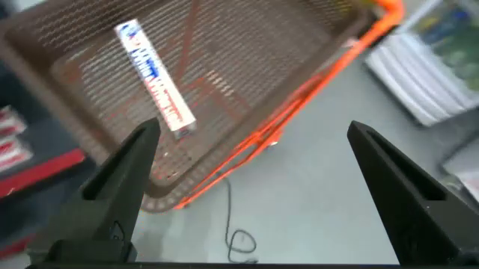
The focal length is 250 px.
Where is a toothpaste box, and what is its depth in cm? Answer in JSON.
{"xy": [180, 119], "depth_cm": 38.1}
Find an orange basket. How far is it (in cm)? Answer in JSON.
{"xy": [243, 48], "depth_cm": 49.5}
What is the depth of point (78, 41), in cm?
42.3
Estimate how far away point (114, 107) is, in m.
0.406
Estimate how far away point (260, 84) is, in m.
0.475
